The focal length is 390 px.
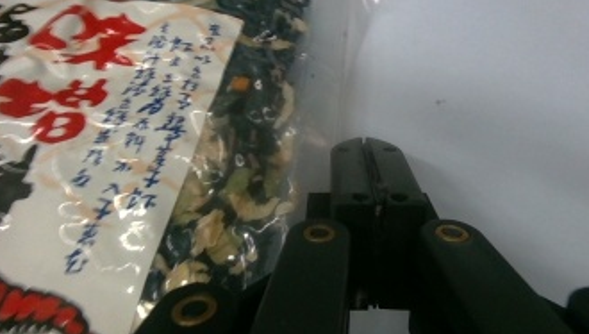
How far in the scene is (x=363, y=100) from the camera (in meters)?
0.119

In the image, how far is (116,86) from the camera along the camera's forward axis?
10.4 centimetres

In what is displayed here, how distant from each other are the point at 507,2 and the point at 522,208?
7.5 centimetres

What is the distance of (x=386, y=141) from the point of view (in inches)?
4.40

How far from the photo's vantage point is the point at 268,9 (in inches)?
3.96

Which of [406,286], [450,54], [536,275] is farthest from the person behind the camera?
[450,54]

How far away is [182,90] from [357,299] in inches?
2.29

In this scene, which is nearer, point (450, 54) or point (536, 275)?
point (536, 275)

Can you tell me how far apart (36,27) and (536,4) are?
160 mm

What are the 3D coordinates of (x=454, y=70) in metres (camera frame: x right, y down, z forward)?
(0.053, -0.032, 0.123)

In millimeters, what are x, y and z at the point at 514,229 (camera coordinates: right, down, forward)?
(61, 17, 103)

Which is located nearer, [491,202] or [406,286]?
[406,286]

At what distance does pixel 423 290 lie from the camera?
0.228 feet

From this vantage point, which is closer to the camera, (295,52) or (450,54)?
(295,52)

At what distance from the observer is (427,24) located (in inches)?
5.15

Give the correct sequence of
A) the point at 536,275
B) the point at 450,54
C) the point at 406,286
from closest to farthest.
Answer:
1. the point at 406,286
2. the point at 536,275
3. the point at 450,54

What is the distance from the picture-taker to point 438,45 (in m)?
0.127

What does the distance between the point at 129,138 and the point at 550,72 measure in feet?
0.417

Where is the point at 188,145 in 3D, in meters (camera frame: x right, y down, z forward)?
(-0.025, -0.005, 0.096)

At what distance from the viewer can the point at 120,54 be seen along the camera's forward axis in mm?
108

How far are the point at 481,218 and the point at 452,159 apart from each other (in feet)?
0.062

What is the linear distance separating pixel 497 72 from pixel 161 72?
0.332ft

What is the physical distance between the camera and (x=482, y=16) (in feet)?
0.423
